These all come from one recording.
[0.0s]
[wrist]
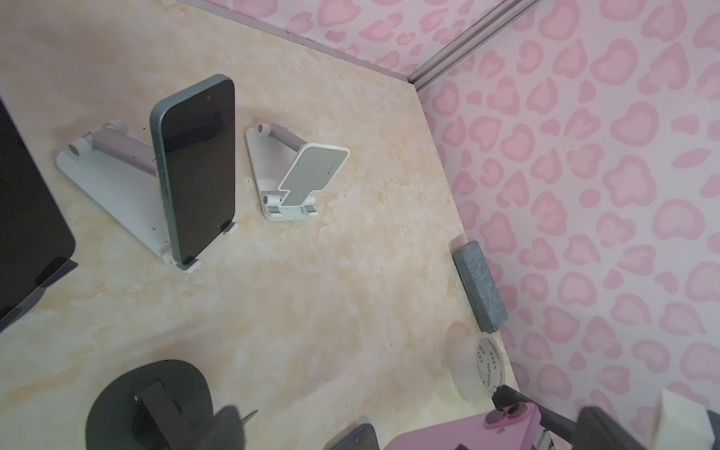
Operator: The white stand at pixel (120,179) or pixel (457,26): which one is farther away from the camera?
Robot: pixel (457,26)
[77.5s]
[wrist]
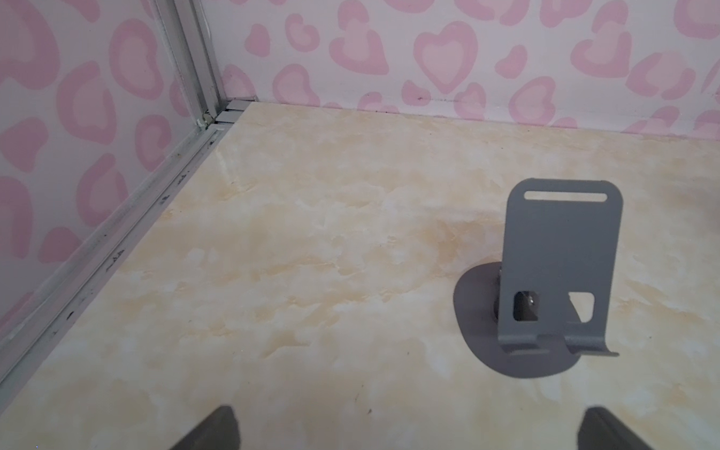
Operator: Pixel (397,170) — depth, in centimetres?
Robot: 34.5
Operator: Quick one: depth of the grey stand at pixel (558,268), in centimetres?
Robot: 16.8
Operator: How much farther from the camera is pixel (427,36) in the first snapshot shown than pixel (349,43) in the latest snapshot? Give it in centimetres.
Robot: 27.2
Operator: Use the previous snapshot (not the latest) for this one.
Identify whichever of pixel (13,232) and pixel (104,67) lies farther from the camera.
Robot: pixel (104,67)
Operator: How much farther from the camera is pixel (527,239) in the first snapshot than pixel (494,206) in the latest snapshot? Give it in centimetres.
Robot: 40.6
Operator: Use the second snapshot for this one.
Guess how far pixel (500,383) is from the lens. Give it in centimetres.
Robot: 19.9
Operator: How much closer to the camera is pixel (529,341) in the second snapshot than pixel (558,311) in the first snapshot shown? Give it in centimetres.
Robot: 51.2
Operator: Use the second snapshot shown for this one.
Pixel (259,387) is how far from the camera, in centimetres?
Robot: 21.0
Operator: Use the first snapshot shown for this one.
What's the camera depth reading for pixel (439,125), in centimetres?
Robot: 82.2
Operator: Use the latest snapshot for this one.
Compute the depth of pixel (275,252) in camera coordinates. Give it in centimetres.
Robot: 28.0
